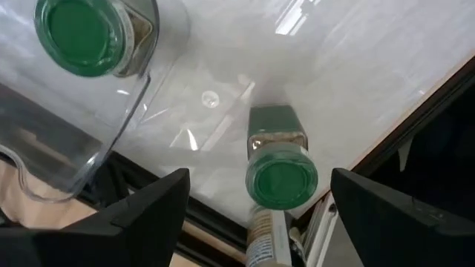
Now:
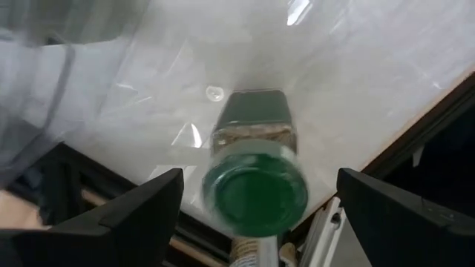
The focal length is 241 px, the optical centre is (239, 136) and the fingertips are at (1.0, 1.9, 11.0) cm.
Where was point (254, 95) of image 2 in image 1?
[270, 109]
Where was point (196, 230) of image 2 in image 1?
[215, 219]
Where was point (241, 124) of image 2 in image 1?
[267, 131]
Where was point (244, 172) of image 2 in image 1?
[276, 163]
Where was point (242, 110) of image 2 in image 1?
[265, 121]
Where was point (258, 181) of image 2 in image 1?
[285, 169]
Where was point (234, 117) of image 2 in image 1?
[260, 127]
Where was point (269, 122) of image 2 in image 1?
[288, 129]
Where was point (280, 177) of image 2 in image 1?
[301, 166]
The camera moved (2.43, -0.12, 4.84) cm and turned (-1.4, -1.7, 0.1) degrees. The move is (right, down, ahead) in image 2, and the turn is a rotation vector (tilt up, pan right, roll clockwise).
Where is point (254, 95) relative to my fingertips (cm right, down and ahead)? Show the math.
In image 1: (270, 109)
Lens distortion: small
Corrected for the turn = (270, 109) rotated by (1.4, 1.7, -0.1) degrees = (277, 103)
Disparity in x = 277 - 254 = 23 px
Pixels from centre = 277 - 239 = 38 px
Depth = (focal length · move right - pixels from centre · move ahead) / disparity = (241 · 2.43 - 38 · 4.84) / 23 = (585.63 - 183.92) / 23 = 401.71 / 23 = 17.5 cm
Right of the camera = (x - centre x) · depth / focal length = (254 - 239) · 17.5 / 241 = 1.1 cm
Down from the camera = (y - centre y) · depth / focal length = (95 - 136) · 17.5 / 241 = -3.0 cm
Offset = (right, down, depth) - fingertips = (1.1, -3.0, 17.5) - (1.0, 1.9, 11.0) = (0.1, -4.9, 6.5) cm
Between the fingers? no
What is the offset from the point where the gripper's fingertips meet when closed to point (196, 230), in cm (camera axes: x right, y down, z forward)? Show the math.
In image 1: (215, 219)
Lens distortion: small
Corrected for the turn = (215, 219) rotated by (1.4, 1.7, -0.1) degrees = (223, 212)
Disparity in x = 223 - 196 = 27 px
Pixels from centre = 223 - 239 = -16 px
Depth = (focal length · move right - pixels from centre · move ahead) / disparity = (241 · 2.43 - (-16) · 4.84) / 27 = (585.63 - (-77.44)) / 27 = 663.07 / 27 = 24.6 cm
Right of the camera = (x - centre x) · depth / focal length = (196 - 239) · 24.6 / 241 = -4.4 cm
Down from the camera = (y - centre y) · depth / focal length = (230 - 136) · 24.6 / 241 = 9.6 cm
Offset = (right, down, depth) - fingertips = (-4.4, 9.6, 24.6) - (1.0, 1.9, 11.0) = (-5.4, 7.7, 13.6) cm
Between the fingers? no
